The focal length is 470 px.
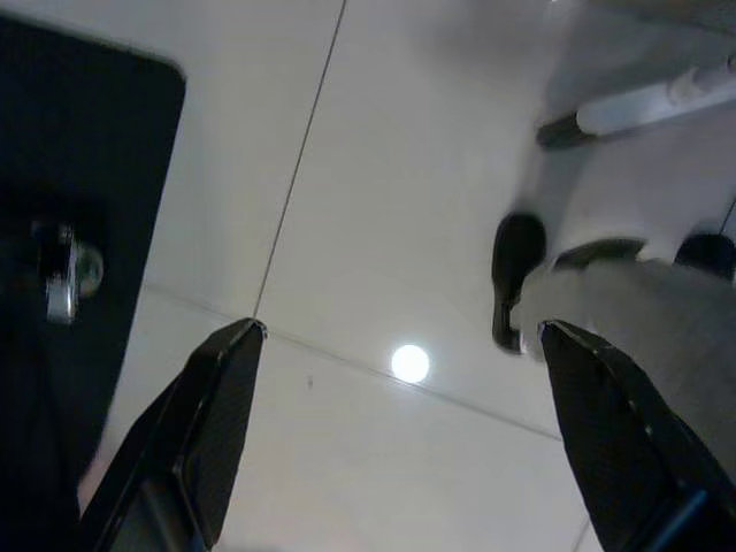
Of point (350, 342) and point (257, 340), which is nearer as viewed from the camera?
point (257, 340)

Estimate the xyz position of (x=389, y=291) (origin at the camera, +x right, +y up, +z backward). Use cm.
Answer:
(2.5, -2.2, -61.4)

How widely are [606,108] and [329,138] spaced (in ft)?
1.079

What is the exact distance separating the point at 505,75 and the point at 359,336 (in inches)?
14.66

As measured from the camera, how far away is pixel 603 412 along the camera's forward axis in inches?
3.33

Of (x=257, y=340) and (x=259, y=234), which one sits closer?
(x=257, y=340)

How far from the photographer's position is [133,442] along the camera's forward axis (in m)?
0.072

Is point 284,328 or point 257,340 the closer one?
point 257,340

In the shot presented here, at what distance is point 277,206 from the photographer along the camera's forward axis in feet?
2.004

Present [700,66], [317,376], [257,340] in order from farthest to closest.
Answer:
[317,376] > [700,66] > [257,340]

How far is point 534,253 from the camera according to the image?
58.8 centimetres

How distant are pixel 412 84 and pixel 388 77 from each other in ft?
0.102

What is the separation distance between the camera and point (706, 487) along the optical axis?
2.54 inches

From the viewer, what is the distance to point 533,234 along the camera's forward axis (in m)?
0.586

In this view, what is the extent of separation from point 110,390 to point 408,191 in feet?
1.622

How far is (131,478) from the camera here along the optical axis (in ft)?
0.216

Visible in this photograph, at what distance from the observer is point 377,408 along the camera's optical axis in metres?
0.640

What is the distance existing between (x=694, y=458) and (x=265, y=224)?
0.584 metres

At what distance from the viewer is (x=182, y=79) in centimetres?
60.0

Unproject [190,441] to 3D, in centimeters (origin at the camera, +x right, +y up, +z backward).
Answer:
(-2.7, -2.5, -7.1)

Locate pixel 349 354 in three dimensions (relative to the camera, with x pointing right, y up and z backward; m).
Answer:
(-0.028, -0.108, -0.632)

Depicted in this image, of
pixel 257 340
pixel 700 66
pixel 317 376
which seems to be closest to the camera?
pixel 257 340

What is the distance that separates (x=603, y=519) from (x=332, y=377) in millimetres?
570
